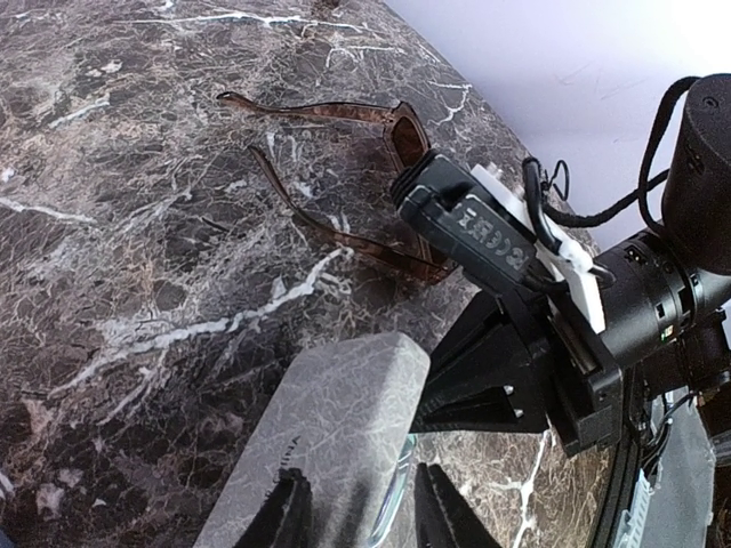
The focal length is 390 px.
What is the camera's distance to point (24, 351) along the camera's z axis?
126 millimetres

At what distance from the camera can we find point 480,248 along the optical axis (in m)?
0.122

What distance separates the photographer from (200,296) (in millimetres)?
183

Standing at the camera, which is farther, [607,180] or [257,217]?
[607,180]

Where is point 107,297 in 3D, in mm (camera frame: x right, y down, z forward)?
(-115, 10, 157)

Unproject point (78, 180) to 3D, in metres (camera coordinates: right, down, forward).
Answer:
(-0.148, -0.050, 0.168)

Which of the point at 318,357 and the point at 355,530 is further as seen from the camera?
the point at 318,357

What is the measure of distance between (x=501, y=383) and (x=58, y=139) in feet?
0.855

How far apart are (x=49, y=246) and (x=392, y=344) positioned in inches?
6.51

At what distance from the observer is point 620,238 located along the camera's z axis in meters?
0.545

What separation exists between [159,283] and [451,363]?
14.3 centimetres

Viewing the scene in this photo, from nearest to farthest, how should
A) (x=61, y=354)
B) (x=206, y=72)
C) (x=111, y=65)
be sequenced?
(x=61, y=354) < (x=111, y=65) < (x=206, y=72)

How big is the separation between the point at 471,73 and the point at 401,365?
589 mm

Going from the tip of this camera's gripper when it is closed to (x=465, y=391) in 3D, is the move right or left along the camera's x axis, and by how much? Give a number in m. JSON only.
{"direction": "right", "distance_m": 0.045}

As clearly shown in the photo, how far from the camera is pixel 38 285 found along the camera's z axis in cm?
13.9

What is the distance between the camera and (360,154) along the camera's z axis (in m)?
0.295

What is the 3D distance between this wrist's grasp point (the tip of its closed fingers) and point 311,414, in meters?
0.042

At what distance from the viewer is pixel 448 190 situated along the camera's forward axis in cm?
12.2

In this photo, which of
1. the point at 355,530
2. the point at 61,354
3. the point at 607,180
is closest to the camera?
the point at 355,530

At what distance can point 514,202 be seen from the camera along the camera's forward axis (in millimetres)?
117

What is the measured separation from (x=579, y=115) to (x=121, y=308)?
2.029 ft

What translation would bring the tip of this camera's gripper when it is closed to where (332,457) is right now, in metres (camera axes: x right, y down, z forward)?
(-0.009, 0.001, 0.017)

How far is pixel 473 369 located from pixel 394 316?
0.297ft

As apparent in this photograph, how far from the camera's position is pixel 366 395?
4.80 inches

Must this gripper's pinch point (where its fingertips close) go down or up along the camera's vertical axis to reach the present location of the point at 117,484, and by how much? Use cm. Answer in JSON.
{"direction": "down", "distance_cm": 3.3}

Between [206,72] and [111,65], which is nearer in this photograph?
[111,65]

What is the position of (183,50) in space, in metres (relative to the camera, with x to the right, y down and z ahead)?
(-0.132, -0.171, 0.245)
